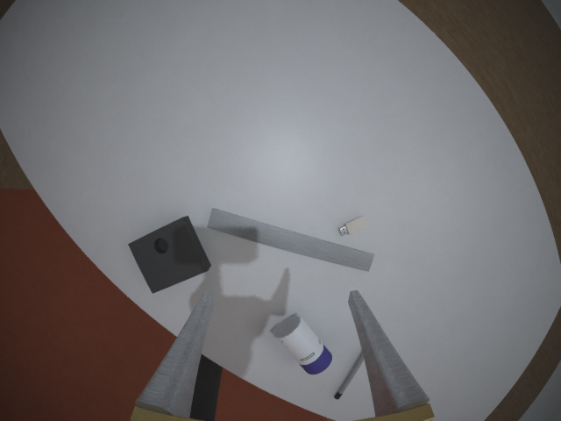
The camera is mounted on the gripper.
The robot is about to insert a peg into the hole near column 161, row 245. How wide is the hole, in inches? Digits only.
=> 0.6
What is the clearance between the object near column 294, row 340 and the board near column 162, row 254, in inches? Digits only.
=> 3.5
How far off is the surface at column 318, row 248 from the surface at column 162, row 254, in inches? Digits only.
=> 5.7
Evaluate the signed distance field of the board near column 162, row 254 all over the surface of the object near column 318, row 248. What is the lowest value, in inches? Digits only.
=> 0.5
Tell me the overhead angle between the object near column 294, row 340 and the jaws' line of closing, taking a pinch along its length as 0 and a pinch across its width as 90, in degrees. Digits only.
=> 56
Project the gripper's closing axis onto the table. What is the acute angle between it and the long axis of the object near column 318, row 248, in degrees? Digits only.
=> 17
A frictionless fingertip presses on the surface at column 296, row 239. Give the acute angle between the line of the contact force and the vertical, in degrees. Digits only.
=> 0
